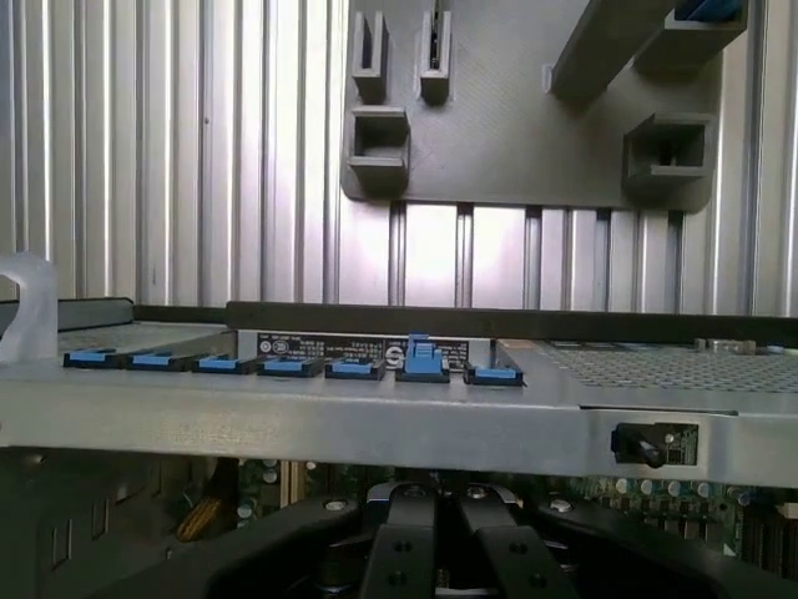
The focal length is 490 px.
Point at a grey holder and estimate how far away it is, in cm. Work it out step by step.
Position in the image: (668, 150)
Edge pixels: (624, 159), (715, 159)
Span in the image = 715 - 624 = 91 px
Real span ≈ 4.3 cm
Depth = focal length × real span / span in the image = 490 × 4.3 / 91 = 23.2 cm
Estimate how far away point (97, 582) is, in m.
0.177
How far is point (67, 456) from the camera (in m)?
0.159
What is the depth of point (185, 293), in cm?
29.5
